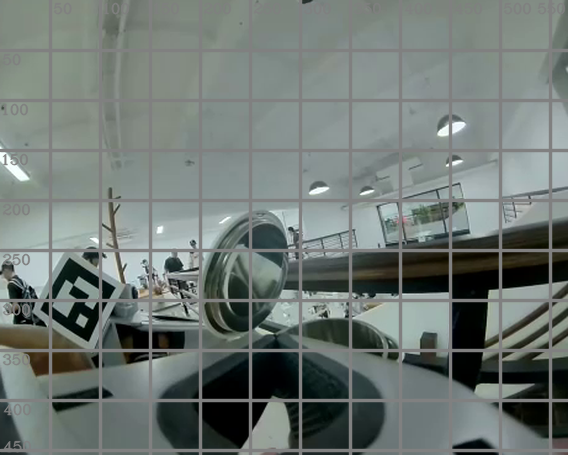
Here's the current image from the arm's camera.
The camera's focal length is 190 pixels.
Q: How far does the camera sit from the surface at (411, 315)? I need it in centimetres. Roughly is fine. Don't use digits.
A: One hundred fifty centimetres.
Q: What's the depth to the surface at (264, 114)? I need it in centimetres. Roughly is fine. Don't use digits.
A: Three hundred seventeen centimetres.
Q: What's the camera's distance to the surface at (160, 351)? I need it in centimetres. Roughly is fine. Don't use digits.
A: Fourteen centimetres.
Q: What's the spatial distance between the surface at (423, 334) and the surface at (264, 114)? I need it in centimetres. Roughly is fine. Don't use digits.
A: Three hundred ninety-four centimetres.
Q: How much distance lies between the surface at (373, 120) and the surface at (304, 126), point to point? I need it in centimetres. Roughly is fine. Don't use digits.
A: One hundred forty-eight centimetres.
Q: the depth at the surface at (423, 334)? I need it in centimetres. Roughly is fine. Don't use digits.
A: One hundred thirty-four centimetres.
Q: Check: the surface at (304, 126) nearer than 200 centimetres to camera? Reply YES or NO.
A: NO.
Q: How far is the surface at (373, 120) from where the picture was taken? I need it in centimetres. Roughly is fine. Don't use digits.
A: Three hundred fifty centimetres.
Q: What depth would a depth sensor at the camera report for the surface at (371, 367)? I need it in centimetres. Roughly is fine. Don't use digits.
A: Six centimetres.
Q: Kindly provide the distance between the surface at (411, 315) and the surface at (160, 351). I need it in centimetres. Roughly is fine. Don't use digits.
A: Two hundred seven centimetres.
